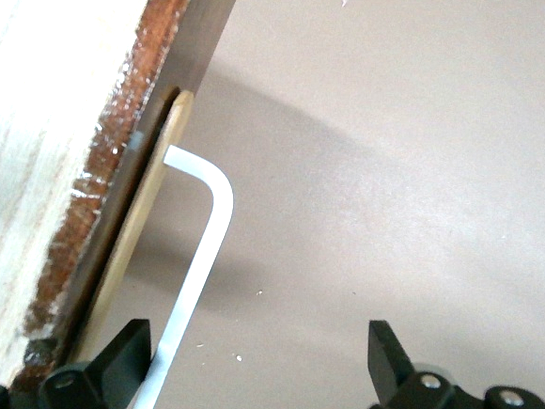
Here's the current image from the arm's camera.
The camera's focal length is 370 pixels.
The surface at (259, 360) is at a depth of 28.8 centimeters.
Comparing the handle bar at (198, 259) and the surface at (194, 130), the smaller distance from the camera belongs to the handle bar at (198, 259).
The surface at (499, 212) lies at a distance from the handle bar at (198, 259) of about 27.2 centimeters.
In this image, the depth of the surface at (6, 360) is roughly 11.8 centimeters.
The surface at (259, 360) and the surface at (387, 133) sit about 20.7 centimeters from each other.
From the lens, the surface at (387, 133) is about 28.7 centimeters away.
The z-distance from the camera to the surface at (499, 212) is 29.8 centimeters.
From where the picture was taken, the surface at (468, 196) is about 29.5 centimeters away.
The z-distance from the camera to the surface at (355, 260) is 29.0 centimeters.
